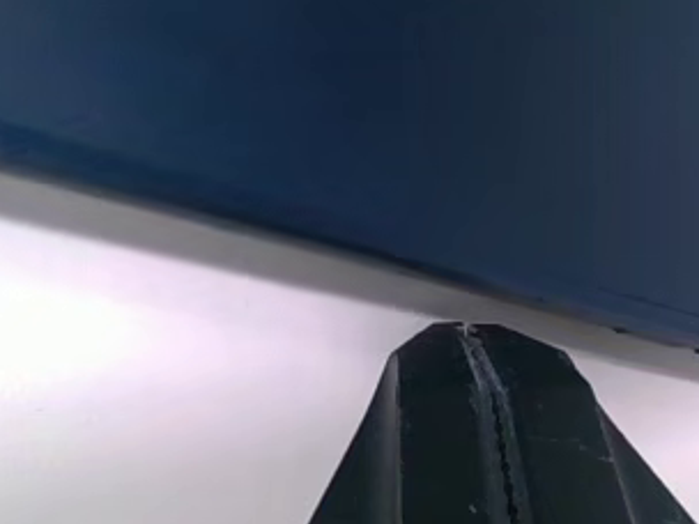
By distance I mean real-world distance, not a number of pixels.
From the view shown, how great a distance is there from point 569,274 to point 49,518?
0.196ft

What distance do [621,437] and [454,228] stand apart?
30 mm

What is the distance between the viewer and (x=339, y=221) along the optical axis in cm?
8.9

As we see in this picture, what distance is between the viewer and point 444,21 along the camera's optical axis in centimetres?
9.5

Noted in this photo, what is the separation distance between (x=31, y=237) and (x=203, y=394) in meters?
0.024

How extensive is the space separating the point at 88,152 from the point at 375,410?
3.5 cm

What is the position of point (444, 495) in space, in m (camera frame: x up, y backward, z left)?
(-0.016, -0.062, -0.007)

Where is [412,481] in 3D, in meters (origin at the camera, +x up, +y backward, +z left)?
(-0.015, -0.063, -0.004)

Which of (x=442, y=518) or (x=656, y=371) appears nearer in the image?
(x=442, y=518)

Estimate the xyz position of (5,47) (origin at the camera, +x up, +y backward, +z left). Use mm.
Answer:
(19, -81, 30)

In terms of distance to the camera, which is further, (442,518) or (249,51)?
(249,51)

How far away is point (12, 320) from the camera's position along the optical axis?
92mm

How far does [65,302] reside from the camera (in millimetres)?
93

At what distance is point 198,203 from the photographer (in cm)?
8.6

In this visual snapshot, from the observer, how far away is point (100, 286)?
9.4 centimetres

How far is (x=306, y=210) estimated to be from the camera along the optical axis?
8.8 centimetres

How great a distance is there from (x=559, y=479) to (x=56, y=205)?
5.9cm

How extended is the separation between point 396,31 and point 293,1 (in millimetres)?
11

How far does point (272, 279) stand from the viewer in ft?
0.315

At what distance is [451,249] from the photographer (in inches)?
3.65

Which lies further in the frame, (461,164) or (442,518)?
(461,164)
